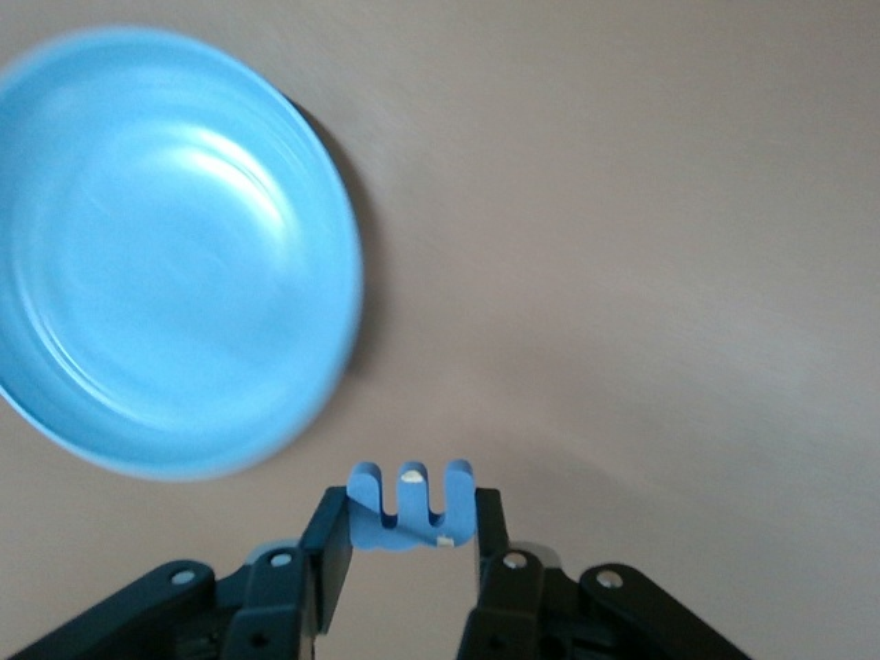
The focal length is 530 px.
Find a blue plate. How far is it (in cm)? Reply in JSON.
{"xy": [182, 250], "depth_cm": 25.5}
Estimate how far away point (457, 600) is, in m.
0.28
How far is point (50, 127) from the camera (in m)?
0.24
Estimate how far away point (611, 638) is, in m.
0.10
